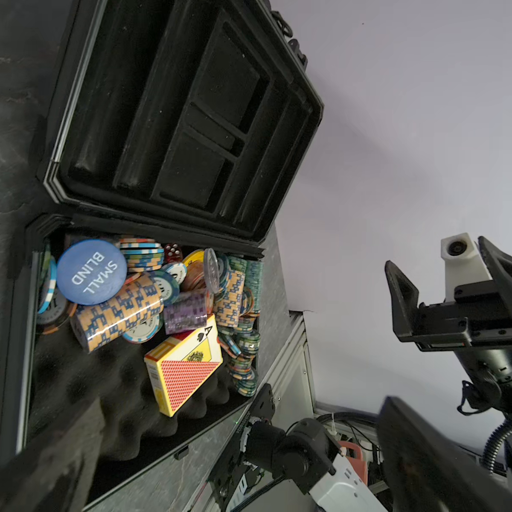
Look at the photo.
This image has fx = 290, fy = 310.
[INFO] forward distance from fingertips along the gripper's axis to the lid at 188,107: 0.245 metres.
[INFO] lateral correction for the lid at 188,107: Left.
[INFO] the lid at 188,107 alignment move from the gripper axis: Left: 0.044 metres, up: 0.079 metres.
